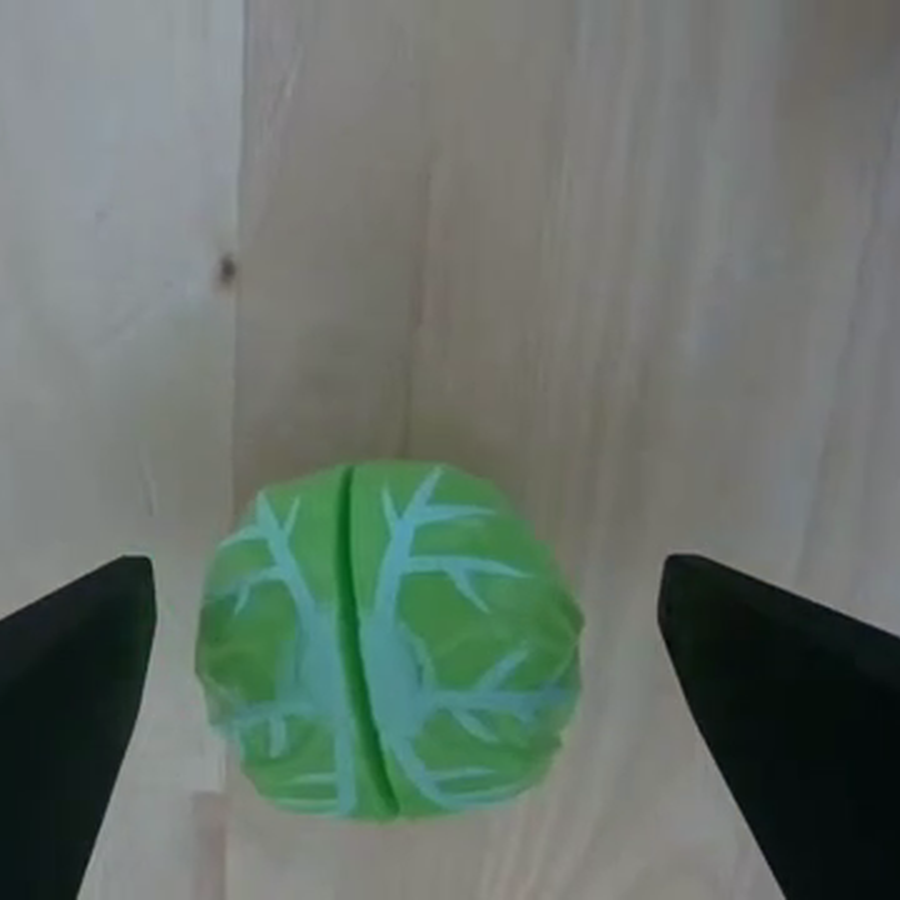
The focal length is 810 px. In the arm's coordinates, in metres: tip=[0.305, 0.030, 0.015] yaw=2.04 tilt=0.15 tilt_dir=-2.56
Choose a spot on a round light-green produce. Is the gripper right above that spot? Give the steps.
Round light-green produce: pixel (386, 643)
Going straight down, the gripper lands at: (416, 599)
Offset right in the image ≈ -0.004 m
Offset up in the image ≈ 0.000 m
Image right, in the arm's axes = (cos(yaw), sin(yaw)) = (cos(2.04), sin(2.04)) = (-0.452, 0.892)
Image up, in the arm's axes = (-sin(yaw), cos(yaw)) = (-0.892, -0.452)
Move = offset right × image right + offset up × image up = -0.004 × (-0.452, 0.892) + 0.000 × (-0.892, -0.452) = (0.002, -0.004) m
New position = tip + move = (0.305, 0.030) + (0.002, -0.004) = (0.307, 0.026) m
Length of the move = √(0.002² + (-0.004)²) = 0.004 m
Lined up (within 0.02 m)? 0.004 < 0.02, so yes
